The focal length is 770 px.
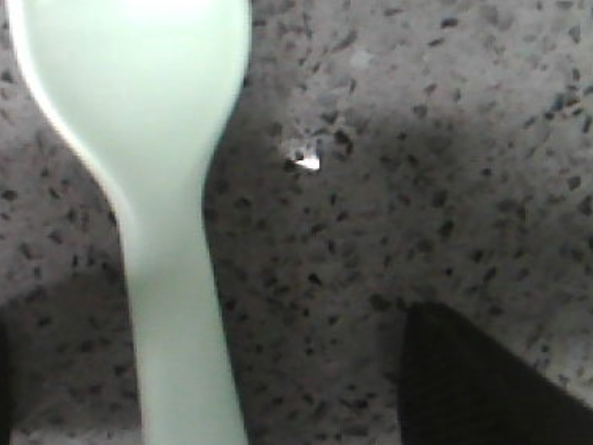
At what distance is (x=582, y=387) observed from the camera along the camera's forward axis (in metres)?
0.15

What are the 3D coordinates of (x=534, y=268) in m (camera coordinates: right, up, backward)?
(0.040, -0.007, -0.139)

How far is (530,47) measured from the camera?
129 mm

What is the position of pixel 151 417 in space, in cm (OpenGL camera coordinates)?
(-2.3, -3.2, -12.8)

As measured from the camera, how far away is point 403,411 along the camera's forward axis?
0.392ft

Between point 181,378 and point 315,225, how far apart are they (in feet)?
0.11

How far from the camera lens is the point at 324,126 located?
0.419ft

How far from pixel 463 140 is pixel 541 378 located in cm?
4.3

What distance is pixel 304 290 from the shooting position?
0.442ft

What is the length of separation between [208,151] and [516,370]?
51 millimetres

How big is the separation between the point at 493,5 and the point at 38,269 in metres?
0.09

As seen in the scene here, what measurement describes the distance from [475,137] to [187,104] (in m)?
0.05

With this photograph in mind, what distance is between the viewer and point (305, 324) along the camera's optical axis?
0.448 feet

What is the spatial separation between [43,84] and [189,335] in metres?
0.04

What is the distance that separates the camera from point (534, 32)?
128 millimetres

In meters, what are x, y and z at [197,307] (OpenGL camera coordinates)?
(-0.015, -0.013, -0.122)

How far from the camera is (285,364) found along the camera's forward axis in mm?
138

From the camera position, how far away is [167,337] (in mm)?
123
